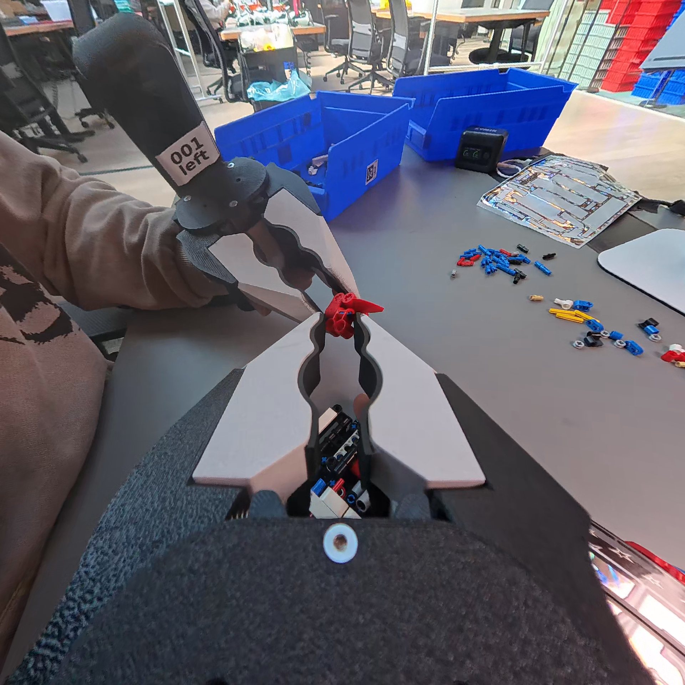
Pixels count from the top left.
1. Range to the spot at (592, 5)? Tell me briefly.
Roughly 352.2 cm from the viewpoint.
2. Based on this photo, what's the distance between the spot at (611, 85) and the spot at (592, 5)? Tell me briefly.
Approximately 97.4 cm.
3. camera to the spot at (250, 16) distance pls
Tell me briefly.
Its depth is about 255.2 cm.
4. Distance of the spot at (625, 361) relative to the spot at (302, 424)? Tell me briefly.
Approximately 32.8 cm.
